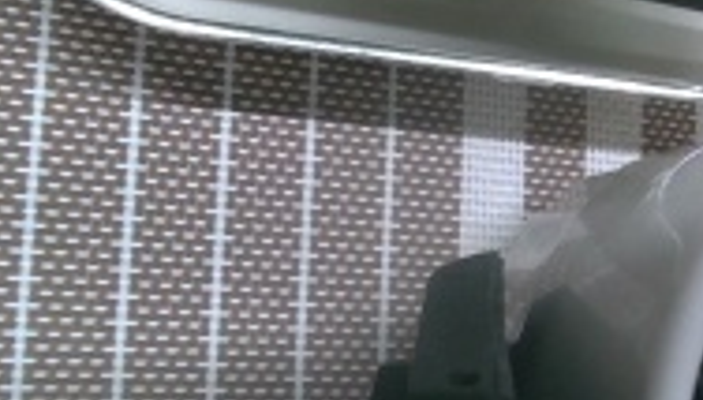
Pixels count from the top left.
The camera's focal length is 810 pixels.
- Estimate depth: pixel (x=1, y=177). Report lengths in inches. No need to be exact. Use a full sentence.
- The distance between the lens and pixel (x=1, y=177) is 5 inches.
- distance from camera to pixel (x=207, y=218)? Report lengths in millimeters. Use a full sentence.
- Along the camera's viewing axis, pixel (x=207, y=218) is 128 millimeters out.
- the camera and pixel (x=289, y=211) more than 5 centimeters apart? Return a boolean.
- true
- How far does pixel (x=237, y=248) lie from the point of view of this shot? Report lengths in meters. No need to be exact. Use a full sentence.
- Pixel (x=237, y=248) sits 0.13 meters from the camera.
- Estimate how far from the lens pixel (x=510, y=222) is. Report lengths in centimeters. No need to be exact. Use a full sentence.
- The estimated depth of pixel (x=510, y=222) from the camera is 14 centimeters.
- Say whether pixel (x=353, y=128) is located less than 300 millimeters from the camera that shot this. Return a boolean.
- true
